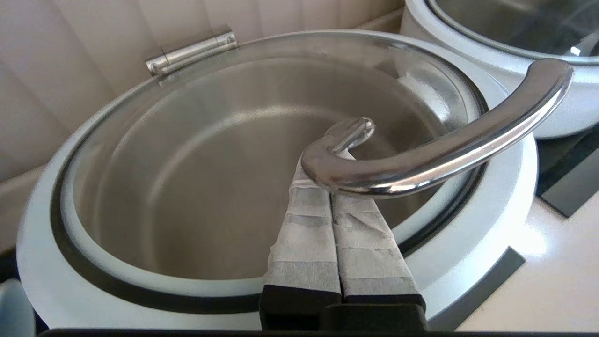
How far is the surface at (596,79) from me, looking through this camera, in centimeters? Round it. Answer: About 32 cm
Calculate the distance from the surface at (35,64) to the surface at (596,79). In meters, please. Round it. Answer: About 0.62 m
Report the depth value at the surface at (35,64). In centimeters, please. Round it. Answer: About 34 cm
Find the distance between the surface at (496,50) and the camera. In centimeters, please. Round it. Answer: About 34 cm
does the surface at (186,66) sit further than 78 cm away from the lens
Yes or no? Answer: No
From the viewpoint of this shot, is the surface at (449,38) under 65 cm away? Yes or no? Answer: Yes
